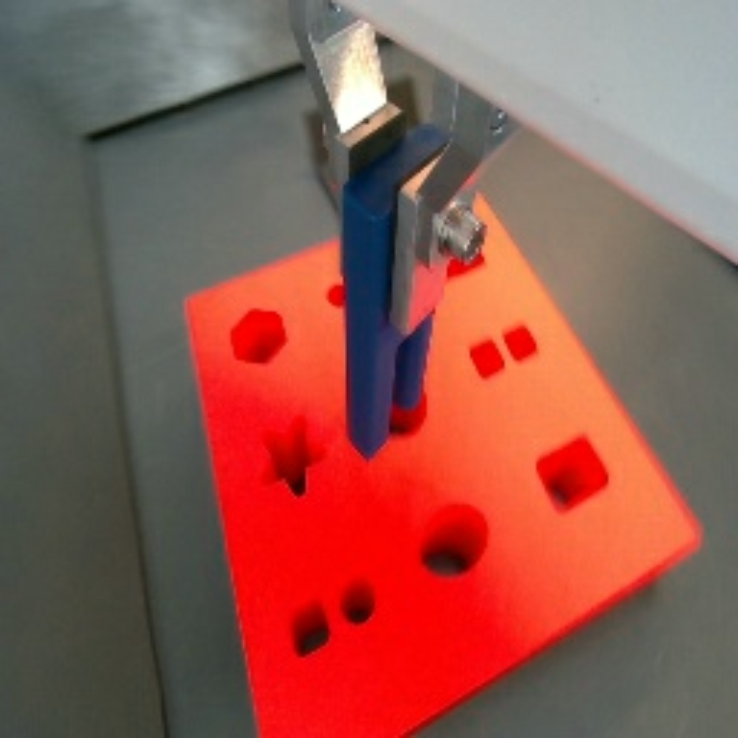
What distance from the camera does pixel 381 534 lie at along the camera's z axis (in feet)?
0.767

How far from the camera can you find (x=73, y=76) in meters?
0.462

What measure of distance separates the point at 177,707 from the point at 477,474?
0.619ft

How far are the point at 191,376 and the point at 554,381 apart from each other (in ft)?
0.836

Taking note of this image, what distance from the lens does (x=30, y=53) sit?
44.8cm

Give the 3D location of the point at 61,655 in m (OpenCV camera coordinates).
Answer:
(-0.144, 0.103, 0.216)

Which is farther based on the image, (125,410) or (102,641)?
(125,410)

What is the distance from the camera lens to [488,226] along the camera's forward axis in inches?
13.28

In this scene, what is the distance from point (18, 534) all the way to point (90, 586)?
4.0 centimetres

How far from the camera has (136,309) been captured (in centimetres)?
37.1

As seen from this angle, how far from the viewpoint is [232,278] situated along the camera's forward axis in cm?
38.6

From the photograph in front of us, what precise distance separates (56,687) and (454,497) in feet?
0.668

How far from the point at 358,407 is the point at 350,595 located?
0.309ft

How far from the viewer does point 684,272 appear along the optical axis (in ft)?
1.262

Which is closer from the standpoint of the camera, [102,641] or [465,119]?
[465,119]

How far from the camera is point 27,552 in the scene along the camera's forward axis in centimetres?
22.9

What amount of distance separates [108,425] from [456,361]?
0.234 metres

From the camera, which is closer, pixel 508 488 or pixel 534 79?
pixel 534 79

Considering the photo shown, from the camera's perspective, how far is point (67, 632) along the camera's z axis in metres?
0.224

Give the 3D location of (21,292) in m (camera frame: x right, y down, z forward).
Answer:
(-0.233, -0.041, 0.308)

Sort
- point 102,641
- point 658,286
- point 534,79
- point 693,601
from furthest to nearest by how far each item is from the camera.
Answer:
point 658,286, point 693,601, point 102,641, point 534,79

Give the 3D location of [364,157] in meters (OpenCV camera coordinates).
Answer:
(0.001, -0.044, 0.123)

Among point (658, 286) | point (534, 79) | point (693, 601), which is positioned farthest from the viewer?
point (658, 286)
